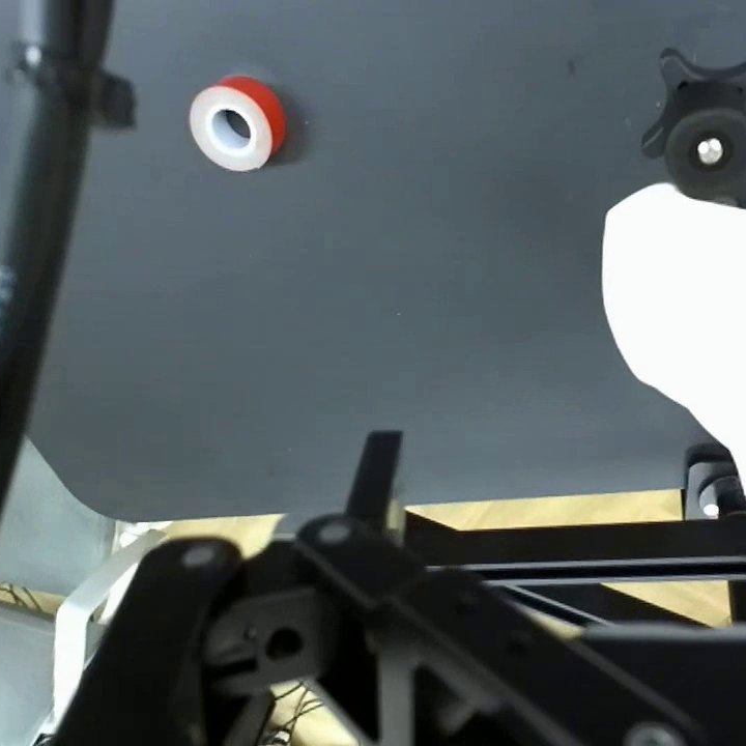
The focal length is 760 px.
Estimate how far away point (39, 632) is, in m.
1.427
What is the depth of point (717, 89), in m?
0.221
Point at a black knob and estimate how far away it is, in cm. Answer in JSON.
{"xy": [701, 133], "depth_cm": 21.5}
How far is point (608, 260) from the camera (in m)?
0.262
